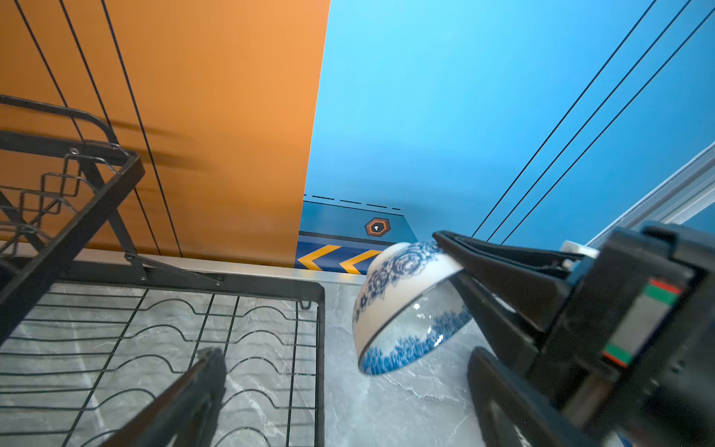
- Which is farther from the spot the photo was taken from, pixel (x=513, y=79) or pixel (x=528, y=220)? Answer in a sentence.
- The more distant is pixel (x=528, y=220).
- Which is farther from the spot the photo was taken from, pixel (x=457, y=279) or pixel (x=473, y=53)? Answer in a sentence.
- The more distant is pixel (x=473, y=53).
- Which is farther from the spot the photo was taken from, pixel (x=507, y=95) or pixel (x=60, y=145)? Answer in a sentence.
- The more distant is pixel (x=507, y=95).
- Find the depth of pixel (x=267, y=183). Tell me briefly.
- Looks like 36.9 cm.
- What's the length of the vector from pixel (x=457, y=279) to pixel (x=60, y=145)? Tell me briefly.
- 32.9 cm
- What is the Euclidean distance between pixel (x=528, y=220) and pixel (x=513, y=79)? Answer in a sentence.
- That's roughly 26.0 cm.
